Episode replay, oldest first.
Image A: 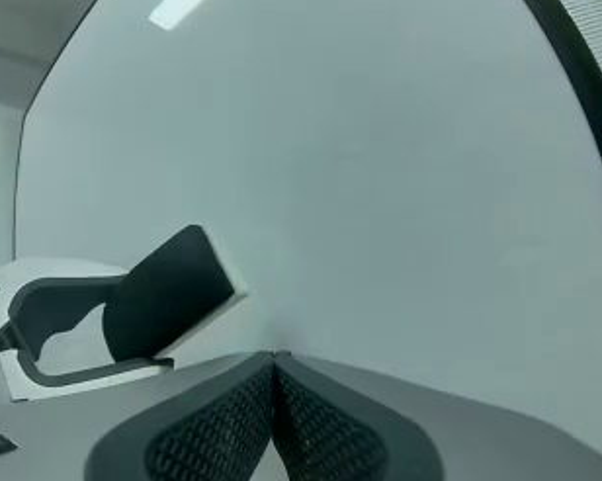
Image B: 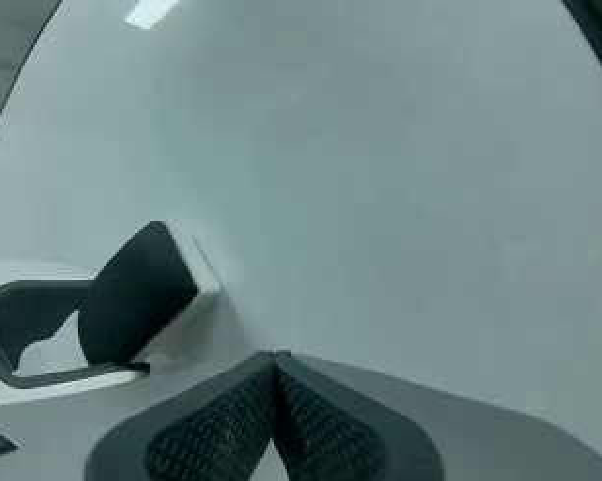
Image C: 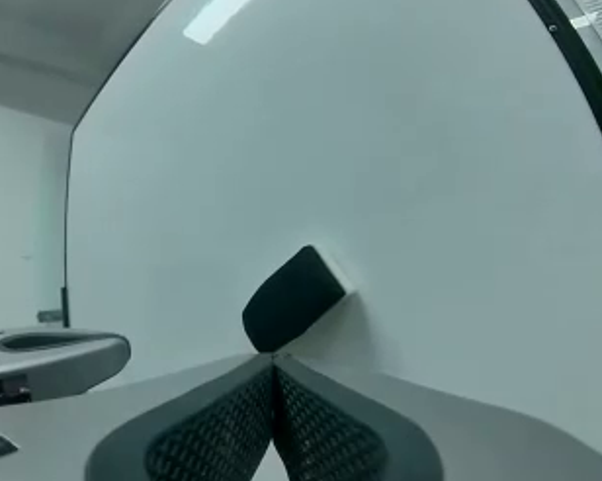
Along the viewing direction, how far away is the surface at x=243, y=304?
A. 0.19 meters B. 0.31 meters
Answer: B. 0.31 meters
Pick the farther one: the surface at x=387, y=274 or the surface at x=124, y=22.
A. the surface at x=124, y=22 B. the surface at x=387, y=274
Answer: A. the surface at x=124, y=22
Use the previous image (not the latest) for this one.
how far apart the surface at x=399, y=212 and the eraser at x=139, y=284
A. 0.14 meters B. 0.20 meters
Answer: A. 0.14 meters
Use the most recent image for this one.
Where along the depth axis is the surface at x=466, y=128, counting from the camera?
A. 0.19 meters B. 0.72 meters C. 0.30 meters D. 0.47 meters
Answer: A. 0.19 meters
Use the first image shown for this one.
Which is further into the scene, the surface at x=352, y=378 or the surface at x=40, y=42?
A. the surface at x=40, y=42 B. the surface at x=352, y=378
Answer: A. the surface at x=40, y=42
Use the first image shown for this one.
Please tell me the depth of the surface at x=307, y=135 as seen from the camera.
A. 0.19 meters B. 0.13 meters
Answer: A. 0.19 meters
